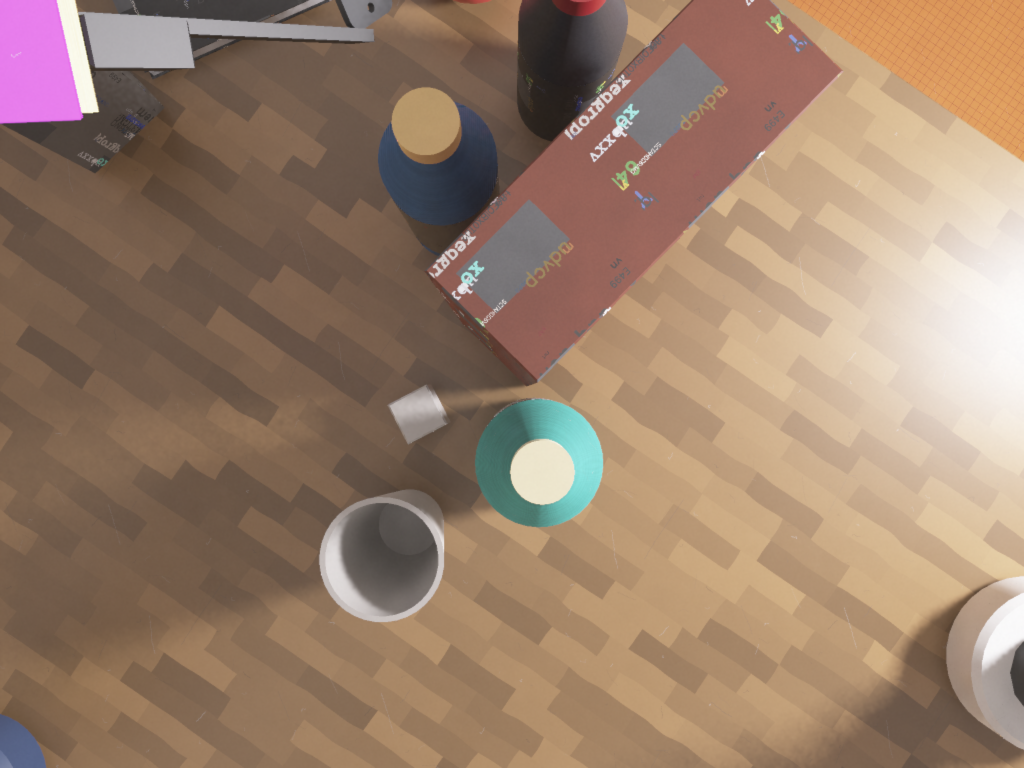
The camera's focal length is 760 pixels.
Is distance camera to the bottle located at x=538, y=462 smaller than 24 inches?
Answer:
Yep
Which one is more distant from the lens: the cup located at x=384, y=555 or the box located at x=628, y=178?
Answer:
The cup
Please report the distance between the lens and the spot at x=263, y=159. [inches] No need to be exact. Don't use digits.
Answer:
Twenty inches
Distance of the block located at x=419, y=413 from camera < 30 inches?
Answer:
Yep
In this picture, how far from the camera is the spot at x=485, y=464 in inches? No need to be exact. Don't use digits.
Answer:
Fifteen inches
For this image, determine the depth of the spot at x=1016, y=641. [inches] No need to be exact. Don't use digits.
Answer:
Eighteen inches
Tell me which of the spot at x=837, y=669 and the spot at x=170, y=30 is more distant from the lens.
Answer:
The spot at x=837, y=669
